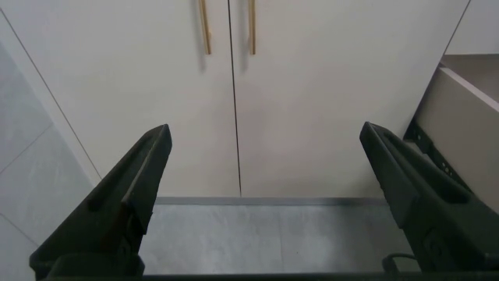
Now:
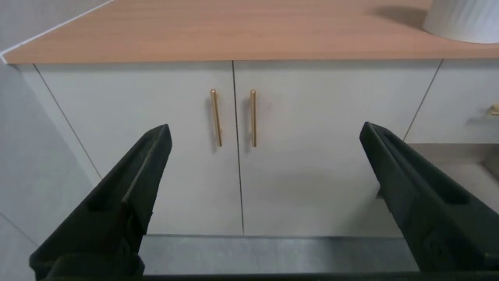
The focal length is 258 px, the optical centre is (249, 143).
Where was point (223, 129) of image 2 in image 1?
[212, 31]
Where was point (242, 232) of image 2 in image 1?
[240, 194]
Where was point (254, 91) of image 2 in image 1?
out of view
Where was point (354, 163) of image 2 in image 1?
[377, 88]
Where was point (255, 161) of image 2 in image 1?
[254, 85]
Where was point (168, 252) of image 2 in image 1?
[154, 220]
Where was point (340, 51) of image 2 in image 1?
out of view
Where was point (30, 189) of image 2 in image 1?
out of view
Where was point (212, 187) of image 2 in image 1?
[202, 126]
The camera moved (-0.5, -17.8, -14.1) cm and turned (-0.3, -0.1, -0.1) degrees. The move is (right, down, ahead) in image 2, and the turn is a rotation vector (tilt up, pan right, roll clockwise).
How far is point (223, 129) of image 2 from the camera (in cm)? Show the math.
In image 1: (212, 31)
Lens distortion: small
Without the rotation = (212, 31) rotated by (0.3, 0.1, 0.1) degrees = (213, 29)
Shift in y = 29 - 129 = -100 px
Pixels from centre = 29 - 143 = -114 px
Depth = (focal length * move down - pixels from centre * move ahead) / shift = (258 * (-17.8) - (-114) * (-14.1)) / (-100) = (-4592.4 - 1607.4) / (-100) = -6199.8 / (-100) = 62.0 cm
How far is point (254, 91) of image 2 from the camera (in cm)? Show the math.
In image 1: out of view, so can't triangulate
Depth by eye: about 52.8 cm
